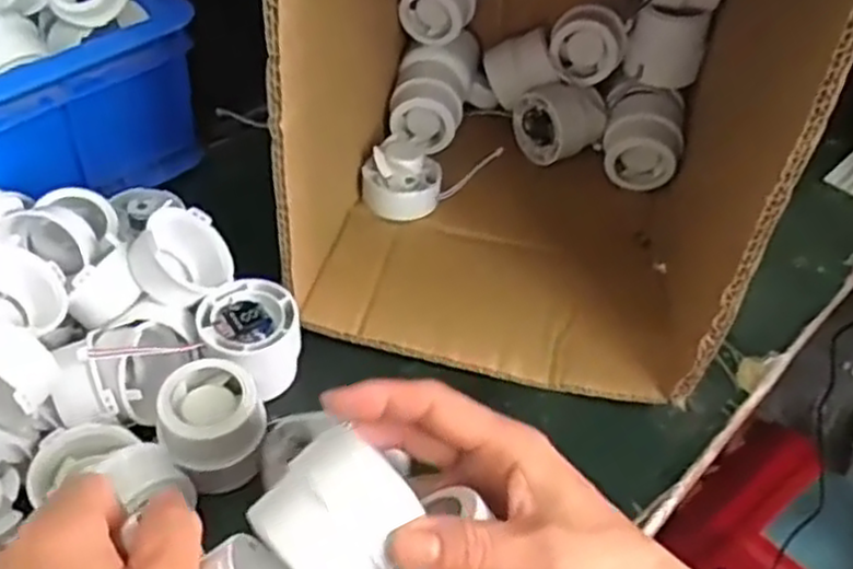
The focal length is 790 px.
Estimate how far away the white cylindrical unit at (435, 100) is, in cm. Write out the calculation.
Edge pixels: (466, 31), (429, 153)
Physical size ≈ 9.7 cm
Size in the image = √((466 − 429)² + (153 − 31)²) = 127 px
Depth = focal length × physical size / size in the image = 790 × 9.7 / 127 = 60.3 cm
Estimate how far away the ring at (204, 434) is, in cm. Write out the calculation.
Edge pixels: (211, 358), (211, 494)
Physical size ≈ 6.9 cm
Size in the image = 494 − 358 = 136 px
Depth = focal length × physical size / size in the image = 790 × 6.9 / 136 = 40.1 cm
